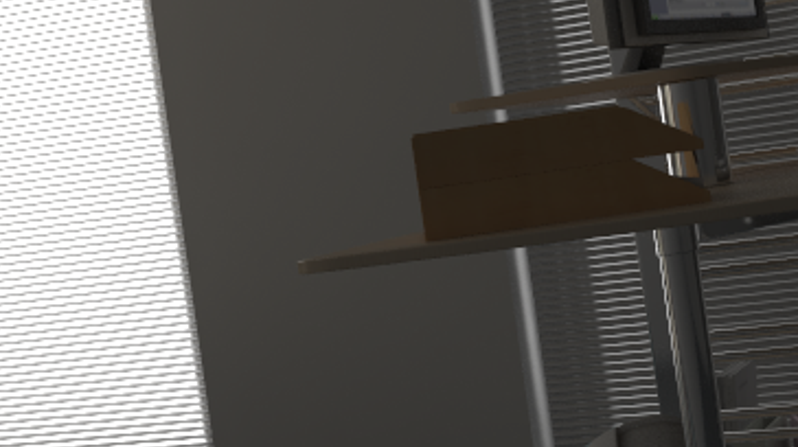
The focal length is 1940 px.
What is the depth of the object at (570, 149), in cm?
219.3
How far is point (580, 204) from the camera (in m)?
2.163
